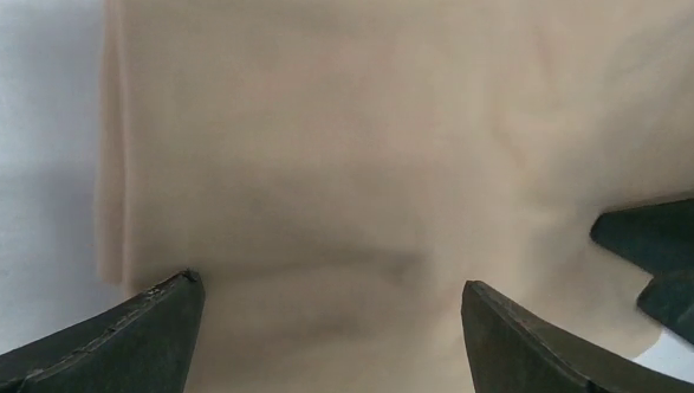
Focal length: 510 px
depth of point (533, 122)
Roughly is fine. 22 cm
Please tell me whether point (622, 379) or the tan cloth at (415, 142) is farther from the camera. the tan cloth at (415, 142)
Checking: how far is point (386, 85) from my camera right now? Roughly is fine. 18 cm
